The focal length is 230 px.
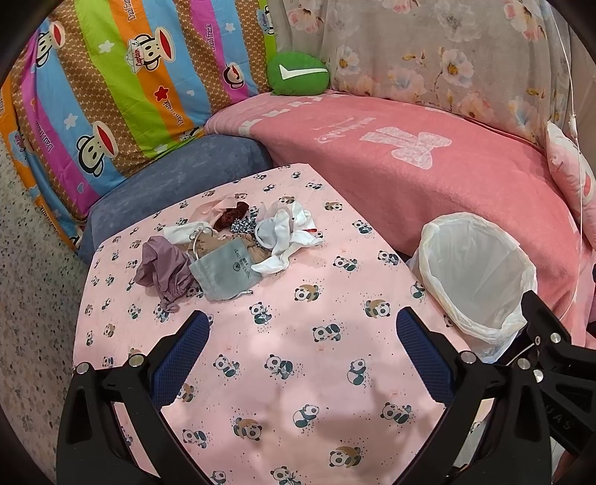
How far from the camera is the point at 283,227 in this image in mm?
307

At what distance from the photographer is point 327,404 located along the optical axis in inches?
8.26

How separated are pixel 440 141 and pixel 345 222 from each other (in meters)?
0.445

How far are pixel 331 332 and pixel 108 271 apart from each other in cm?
50.4

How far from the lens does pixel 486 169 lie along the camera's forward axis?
42.8cm

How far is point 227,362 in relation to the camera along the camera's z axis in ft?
0.829

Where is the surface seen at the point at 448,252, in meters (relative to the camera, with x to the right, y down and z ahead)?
(0.303, 0.017, 0.412)

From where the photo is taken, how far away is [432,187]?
1.354 feet

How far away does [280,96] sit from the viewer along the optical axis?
3.456ft

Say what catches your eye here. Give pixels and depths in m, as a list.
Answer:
- panda-print table (283, 373): 0.240 m
- pink blanket (428, 175): 0.420 m
- green round cushion (298, 73): 0.983 m
- dark red scrunchie (231, 215): 0.408 m
- grey drawstring pouch (225, 271): 0.313 m
- mauve cloth (162, 272): 0.280 m

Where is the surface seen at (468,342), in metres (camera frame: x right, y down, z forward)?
(0.223, 0.132, 0.230)

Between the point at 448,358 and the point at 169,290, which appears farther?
the point at 169,290

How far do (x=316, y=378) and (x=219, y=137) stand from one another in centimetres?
96.3

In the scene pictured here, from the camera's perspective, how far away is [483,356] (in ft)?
0.813

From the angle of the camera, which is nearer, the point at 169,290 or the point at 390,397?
the point at 390,397

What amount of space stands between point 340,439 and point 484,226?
1.412 feet

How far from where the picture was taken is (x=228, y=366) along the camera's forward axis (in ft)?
0.818

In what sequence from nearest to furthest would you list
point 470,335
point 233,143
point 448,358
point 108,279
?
point 448,358 → point 470,335 → point 108,279 → point 233,143
